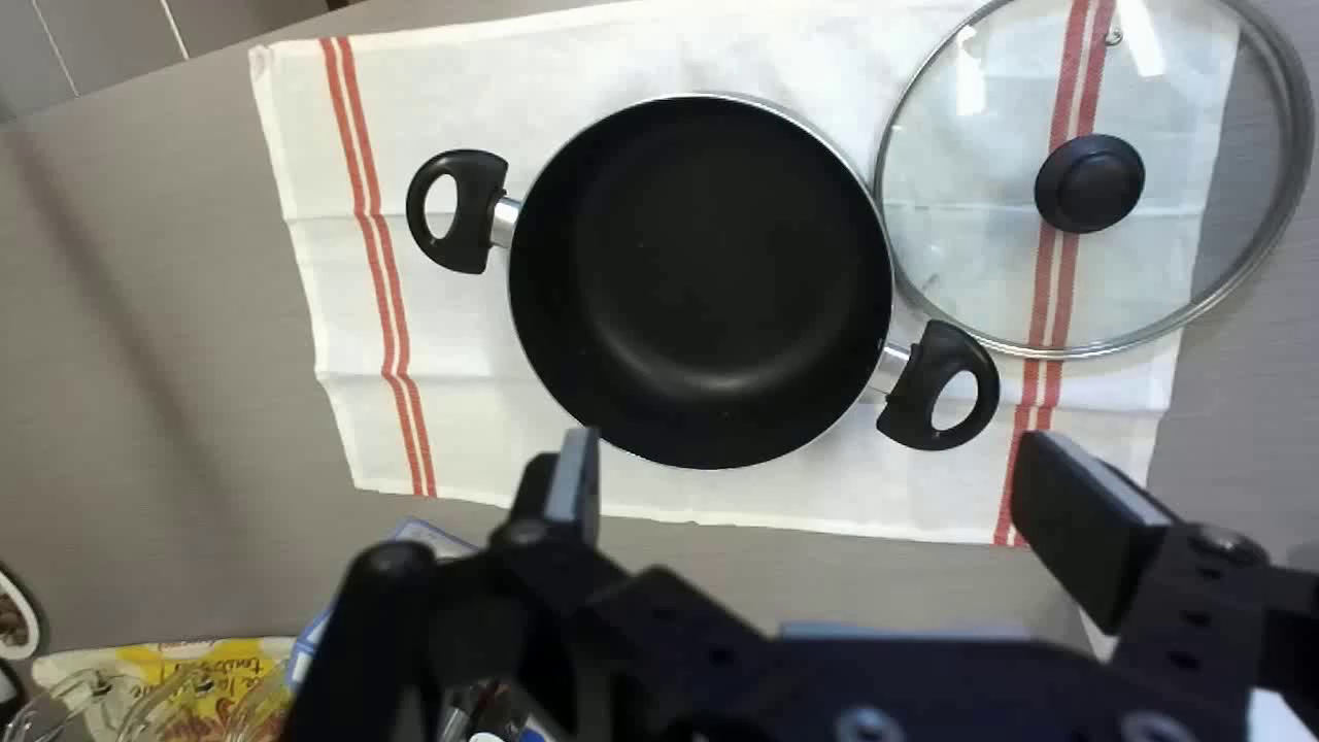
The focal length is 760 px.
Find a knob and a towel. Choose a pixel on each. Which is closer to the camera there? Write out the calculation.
Knob: pixel (1089, 182), depth ~ 44.1 cm
Towel: pixel (479, 355), depth ~ 65.3 cm
Compare the depths: 44.1 < 65.3
Closer to the camera: knob
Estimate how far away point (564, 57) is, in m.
0.536
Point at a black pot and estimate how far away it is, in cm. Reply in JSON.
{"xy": [712, 278], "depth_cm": 57.9}
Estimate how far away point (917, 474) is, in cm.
61.4
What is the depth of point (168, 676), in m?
0.903
